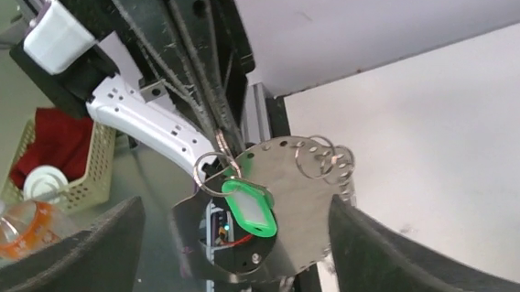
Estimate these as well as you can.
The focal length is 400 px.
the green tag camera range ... 19 cm
